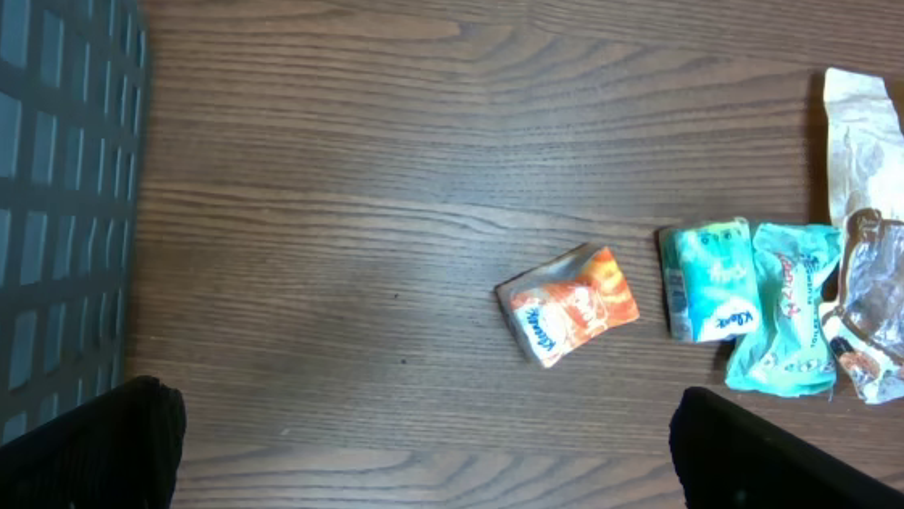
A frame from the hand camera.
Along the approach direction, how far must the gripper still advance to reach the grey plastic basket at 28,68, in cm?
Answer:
Still 10.9 cm.
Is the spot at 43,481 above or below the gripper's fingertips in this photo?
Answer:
In the photo, the spot at 43,481 is below the gripper's fingertips.
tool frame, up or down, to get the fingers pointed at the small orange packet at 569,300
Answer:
It's down.
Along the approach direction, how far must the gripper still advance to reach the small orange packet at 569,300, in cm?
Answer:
Still 19.3 cm.
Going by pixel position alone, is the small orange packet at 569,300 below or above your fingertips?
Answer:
In the image, the small orange packet at 569,300 is above the fingertips.
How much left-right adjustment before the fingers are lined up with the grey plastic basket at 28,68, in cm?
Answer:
Roughly 13.3 cm to the left.
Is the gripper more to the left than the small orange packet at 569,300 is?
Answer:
yes
